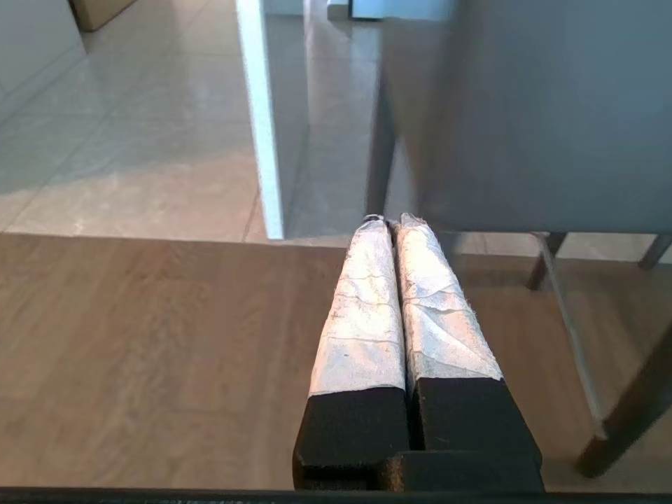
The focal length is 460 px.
Would you say the surface at (525,112) is behind the surface at (184,241), depth-wise, from the camera's view?
no
Is the surface at (41,197) out past 2.2 m from the camera?
no
Which one is farther, camera-wise: the surface at (224,379) or the surface at (649,295)? Tell me briefly.
The surface at (649,295), it's more distant.
What's the range from the camera to the surface at (75,463)? Round it. Tell me briefly.
That's 0.75 m.
Estimate how far from the lens the surface at (39,162) is. Round it. Tell me briefly.
1.35 m, roughly.
